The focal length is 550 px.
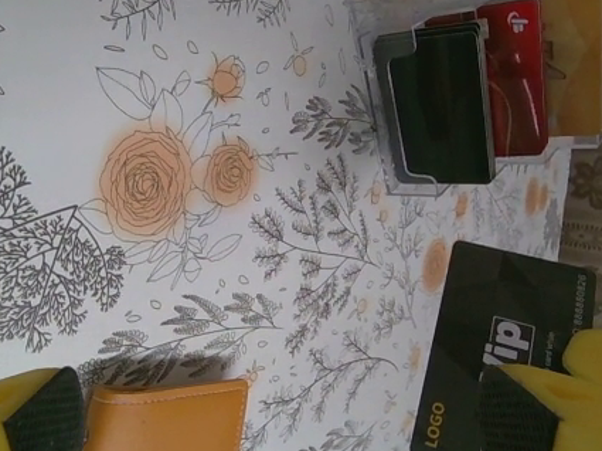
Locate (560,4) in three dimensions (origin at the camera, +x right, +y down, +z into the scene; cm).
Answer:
(13.3, -11.3, 28.1)

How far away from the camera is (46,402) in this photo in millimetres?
80

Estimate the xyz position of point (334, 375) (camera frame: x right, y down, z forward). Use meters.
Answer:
(0.019, 0.084, 0.321)

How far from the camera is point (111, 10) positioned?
175mm

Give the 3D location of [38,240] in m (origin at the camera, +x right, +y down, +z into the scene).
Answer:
(-0.082, 0.005, 0.169)

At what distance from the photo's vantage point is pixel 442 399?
0.21 metres

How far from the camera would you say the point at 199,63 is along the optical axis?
8.18 inches

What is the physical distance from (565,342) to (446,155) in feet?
0.43

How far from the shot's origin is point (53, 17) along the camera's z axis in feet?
0.53

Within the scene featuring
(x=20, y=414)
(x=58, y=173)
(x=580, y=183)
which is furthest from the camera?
(x=580, y=183)

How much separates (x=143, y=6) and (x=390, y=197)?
198 mm

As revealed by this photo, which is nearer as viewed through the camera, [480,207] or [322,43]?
[322,43]

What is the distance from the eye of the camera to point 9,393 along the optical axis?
0.08 m

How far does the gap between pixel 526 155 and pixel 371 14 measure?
11.6 cm

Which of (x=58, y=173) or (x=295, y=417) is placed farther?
(x=295, y=417)

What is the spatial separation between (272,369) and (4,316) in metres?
0.14

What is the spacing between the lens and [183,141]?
208 millimetres

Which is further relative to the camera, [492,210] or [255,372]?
[492,210]

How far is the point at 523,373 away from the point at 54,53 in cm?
15.3

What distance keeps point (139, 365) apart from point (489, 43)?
0.752ft

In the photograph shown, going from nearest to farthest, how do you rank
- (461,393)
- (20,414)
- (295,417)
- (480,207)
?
(20,414) < (461,393) < (295,417) < (480,207)

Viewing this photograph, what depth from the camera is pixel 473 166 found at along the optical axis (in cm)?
30.7

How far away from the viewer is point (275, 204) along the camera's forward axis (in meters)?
0.26
